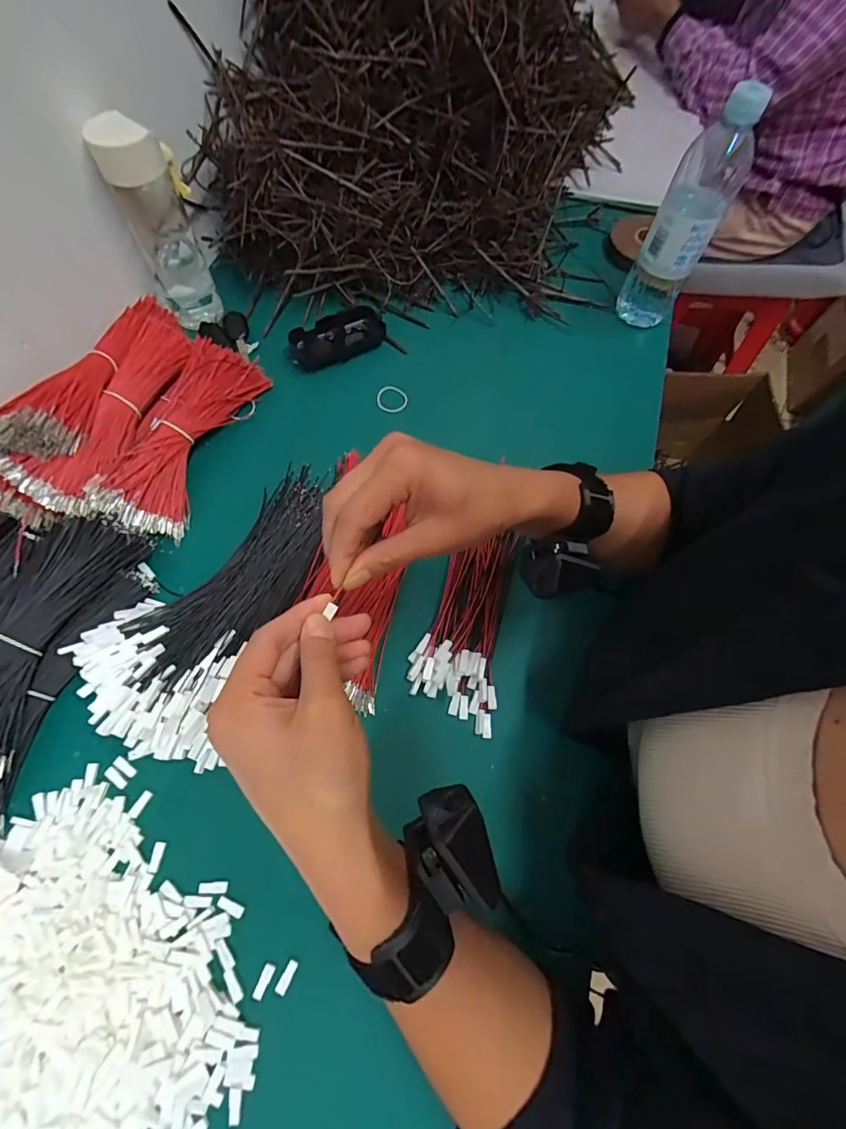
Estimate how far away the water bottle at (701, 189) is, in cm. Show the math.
Opposite edges: (760, 82), (628, 325)
True size ≈ 31.0 cm
Size in pixels = √((760 − 628)² + (325 − 82)²) = 277 px
Focal length ≈ 480 px
Depth = focal length × true size / size in pixels = 480 × 31.0 / 277 = 53.7 cm
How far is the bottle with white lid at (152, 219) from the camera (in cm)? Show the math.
Opposite edges: (106, 112), (213, 322)
True size ≈ 25.1 cm
Size in pixels = √((213 − 106)² + (322 − 112)²) = 236 px
Depth = focal length × true size / size in pixels = 480 × 25.1 / 236 = 51.1 cm
